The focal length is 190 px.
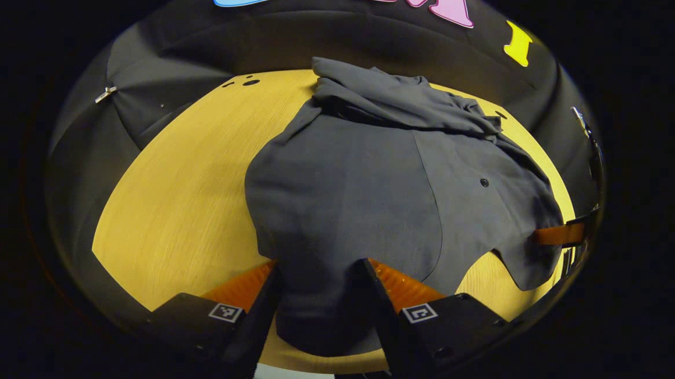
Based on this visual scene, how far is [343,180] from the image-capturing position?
0.19 meters

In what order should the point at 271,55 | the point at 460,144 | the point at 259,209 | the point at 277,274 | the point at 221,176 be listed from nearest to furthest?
the point at 277,274
the point at 259,209
the point at 221,176
the point at 460,144
the point at 271,55

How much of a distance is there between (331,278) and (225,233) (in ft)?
0.36

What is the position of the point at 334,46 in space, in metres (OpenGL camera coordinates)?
(0.001, 0.478, -0.391)

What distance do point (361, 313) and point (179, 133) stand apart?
0.45 metres

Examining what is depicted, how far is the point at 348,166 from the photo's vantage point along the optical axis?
20.6 centimetres

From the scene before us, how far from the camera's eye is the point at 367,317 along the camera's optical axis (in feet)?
0.36

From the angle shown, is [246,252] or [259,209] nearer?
[246,252]

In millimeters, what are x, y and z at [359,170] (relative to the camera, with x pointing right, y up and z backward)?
(24, 24, -204)

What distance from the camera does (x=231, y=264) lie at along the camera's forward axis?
0.13m

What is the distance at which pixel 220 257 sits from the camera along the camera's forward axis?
13.5 centimetres

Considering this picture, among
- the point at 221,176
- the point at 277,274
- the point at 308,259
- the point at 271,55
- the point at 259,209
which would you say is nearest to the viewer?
the point at 277,274

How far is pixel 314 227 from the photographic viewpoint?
0.523 feet

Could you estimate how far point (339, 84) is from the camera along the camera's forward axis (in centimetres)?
25.6

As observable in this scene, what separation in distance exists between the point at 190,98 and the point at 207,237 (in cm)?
67.8

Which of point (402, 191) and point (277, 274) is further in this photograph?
point (402, 191)

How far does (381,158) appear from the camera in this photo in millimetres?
217

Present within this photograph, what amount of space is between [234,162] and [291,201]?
10.9cm

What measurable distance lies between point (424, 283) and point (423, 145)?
0.20m

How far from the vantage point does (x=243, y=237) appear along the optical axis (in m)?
0.15

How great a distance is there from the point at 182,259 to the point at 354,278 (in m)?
0.17

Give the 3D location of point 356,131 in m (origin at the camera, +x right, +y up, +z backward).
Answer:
(0.027, 0.093, -0.250)

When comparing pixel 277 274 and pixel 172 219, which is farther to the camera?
pixel 172 219
